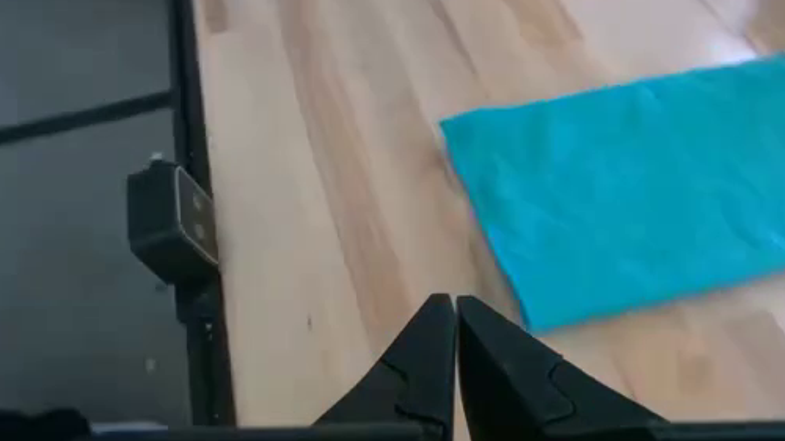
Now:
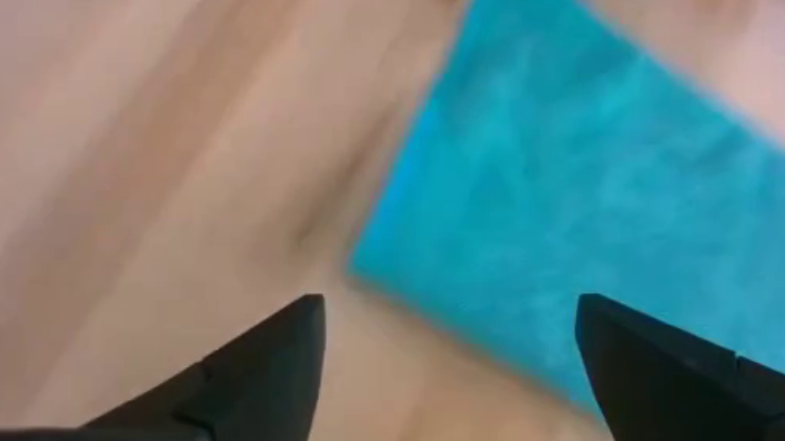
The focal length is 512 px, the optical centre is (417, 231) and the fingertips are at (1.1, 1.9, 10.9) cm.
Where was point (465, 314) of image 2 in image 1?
[598, 305]
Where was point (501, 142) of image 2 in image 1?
[534, 214]
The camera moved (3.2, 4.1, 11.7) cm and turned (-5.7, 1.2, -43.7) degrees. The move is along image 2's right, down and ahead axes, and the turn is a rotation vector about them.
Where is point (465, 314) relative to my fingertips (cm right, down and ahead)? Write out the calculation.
In image 1: (598, 305)
Lens distortion: small
Without the rotation = (598, 305) rotated by (5.7, -1.2, 43.7) degrees = (503, 356)
Shift in y = 356 - 314 = 42 px
Pixels from centre = 356 - 231 = 125 px
Depth = (focal length · move down - pixels from centre · move ahead) / shift = (512 · 4.1 - 125 · 11.7) / 42 = (2099.2 - 1462.5) / 42 = 636.7 / 42 = 15.2 cm
Right of the camera = (x - centre x) · depth / focal length = (465 - 417) · 15.2 / 512 = 1.4 cm
Down from the camera = (y - centre y) · depth / focal length = (314 - 231) · 15.2 / 512 = 2.5 cm
Offset = (right, down, depth) - fingertips = (1.4, 2.5, 15.2) - (1.1, 1.9, 10.9) = (0.3, 0.6, 4.3) cm
Between the fingers? no
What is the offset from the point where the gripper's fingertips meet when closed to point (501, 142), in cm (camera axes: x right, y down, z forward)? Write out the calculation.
In image 1: (534, 214)
Lens distortion: small
Without the rotation = (534, 214) rotated by (5.7, -1.2, 43.7) degrees = (522, 249)
Shift in y = 249 - 142 = 107 px
Pixels from centre = 249 - 231 = 18 px
Depth = (focal length · move down - pixels from centre · move ahead) / shift = (512 · 4.1 - 18 · 11.7) / 107 = (2099.2 - 210.6) / 107 = 1888.6 / 107 = 17.7 cm
Right of the camera = (x - centre x) · depth / focal length = (501 - 417) · 17.7 / 512 = 2.9 cm
Down from the camera = (y - centre y) · depth / focal length = (142 - 231) · 17.7 / 512 = -3.1 cm
Offset = (right, down, depth) - fingertips = (2.9, -3.1, 17.7) - (1.1, 1.9, 10.9) = (1.8, -5.0, 6.8) cm
Between the fingers? no
